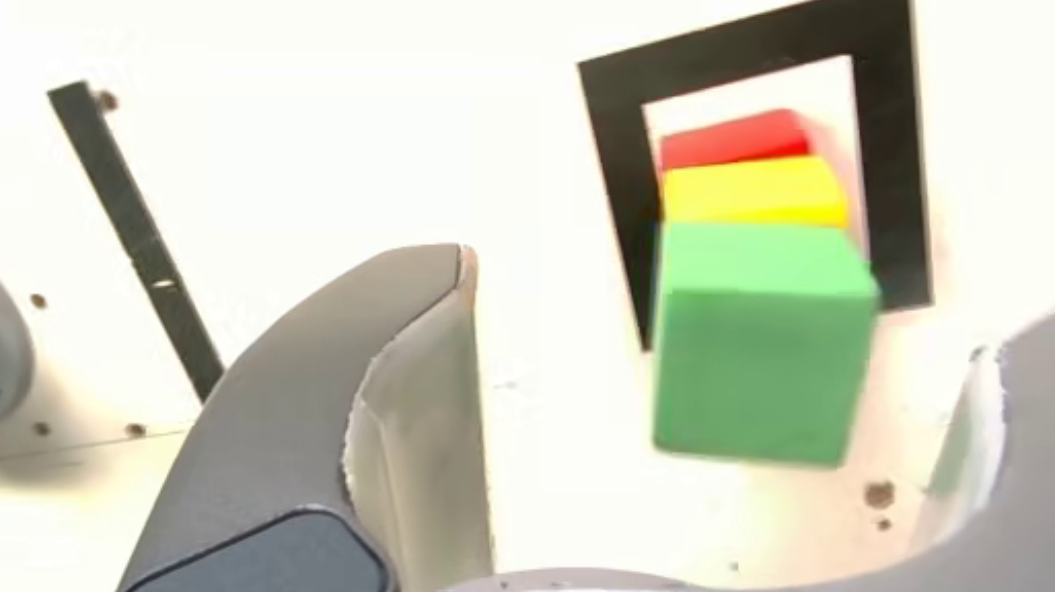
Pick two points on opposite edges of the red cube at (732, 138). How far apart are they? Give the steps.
Real span ≈ 4.3 cm
Edge pixels: (660, 147), (809, 130)
Apparent span = √((809 − 660)² + (147 − 130)²) = 150 px
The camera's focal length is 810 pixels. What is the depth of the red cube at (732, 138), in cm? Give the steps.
Distance = focal length × real span ÷ apparent span = 810 × 4.3 ÷ 150 = 23.2 cm
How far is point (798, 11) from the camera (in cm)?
23.7
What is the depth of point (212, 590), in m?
0.068
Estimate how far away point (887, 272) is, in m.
0.266
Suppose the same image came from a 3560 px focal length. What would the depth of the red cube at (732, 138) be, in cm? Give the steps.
Distance = focal length × real span ÷ apparent span = 3560 × 4.3 ÷ 150 = 102.1 cm
